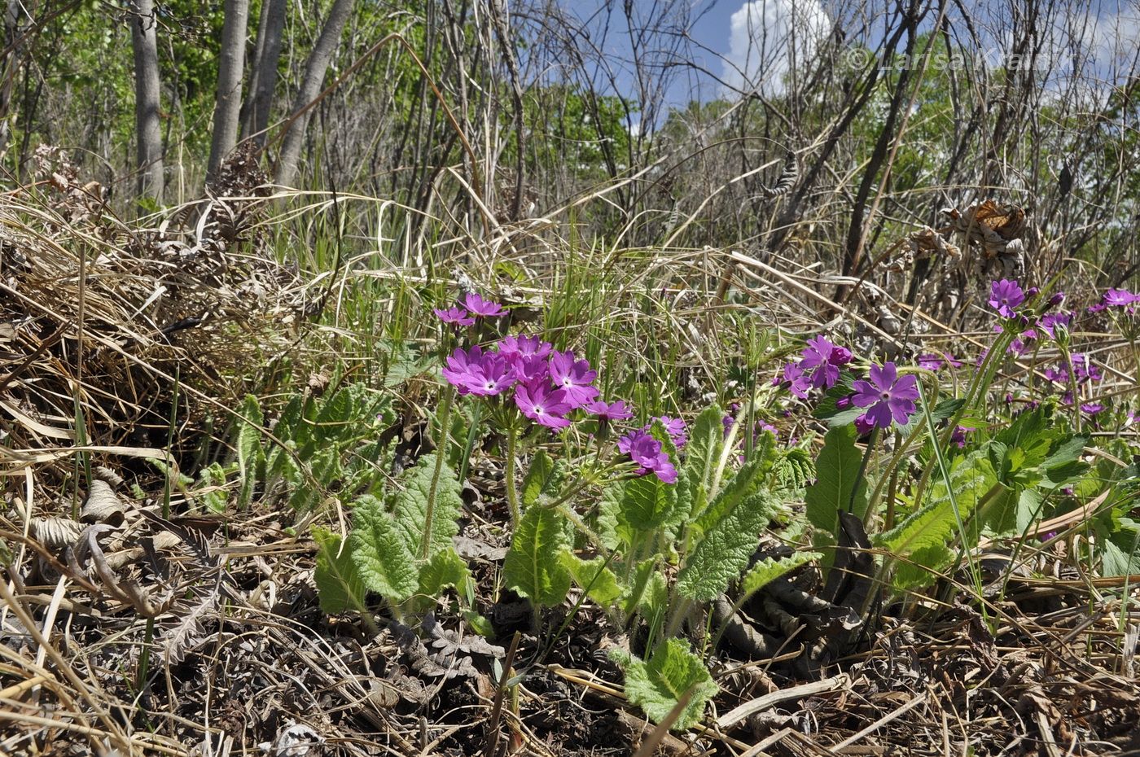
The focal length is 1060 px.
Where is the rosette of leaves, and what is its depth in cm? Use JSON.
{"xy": [396, 546], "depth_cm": 39.1}
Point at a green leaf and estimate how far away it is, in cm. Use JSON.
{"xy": [938, 518], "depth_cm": 41.1}
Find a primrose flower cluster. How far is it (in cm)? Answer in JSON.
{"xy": [549, 387], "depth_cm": 37.9}
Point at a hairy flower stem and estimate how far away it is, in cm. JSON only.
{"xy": [438, 466], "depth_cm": 39.8}
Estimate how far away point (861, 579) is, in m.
0.422
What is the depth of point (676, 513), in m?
0.409
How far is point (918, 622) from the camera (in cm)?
43.0
